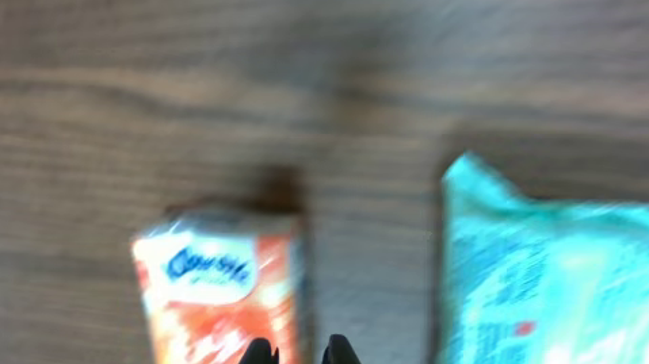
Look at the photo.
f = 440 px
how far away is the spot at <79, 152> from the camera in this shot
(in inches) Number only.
6.2
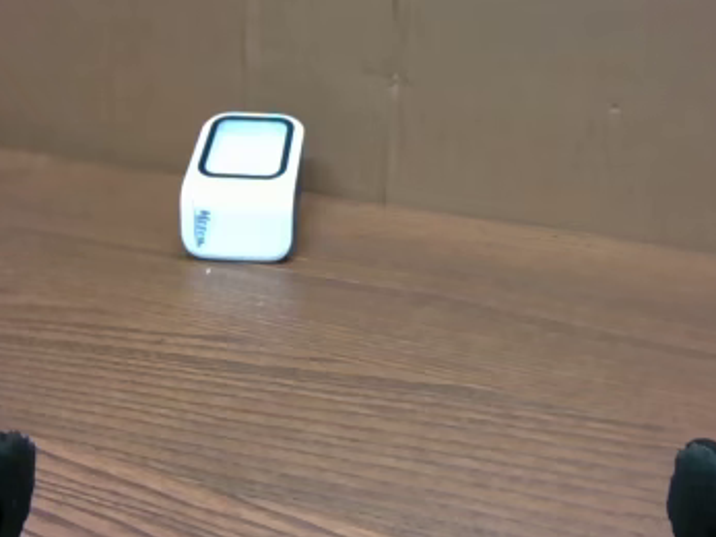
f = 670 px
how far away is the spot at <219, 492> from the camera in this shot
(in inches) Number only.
13.1
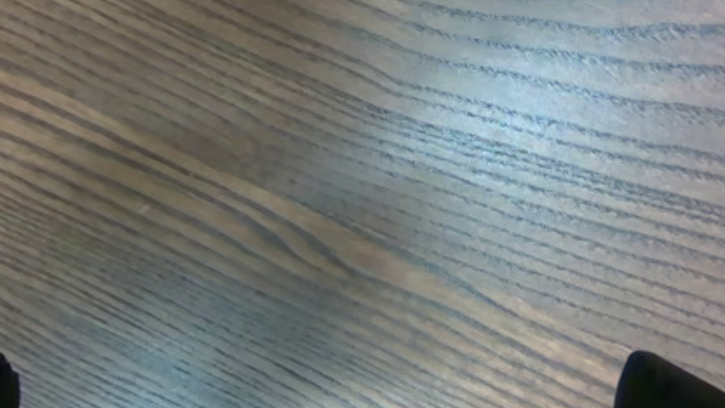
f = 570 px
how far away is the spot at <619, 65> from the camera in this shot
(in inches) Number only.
7.5
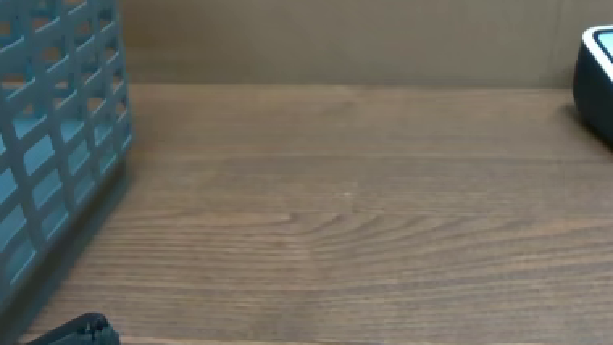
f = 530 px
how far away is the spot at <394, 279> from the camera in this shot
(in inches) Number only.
13.2
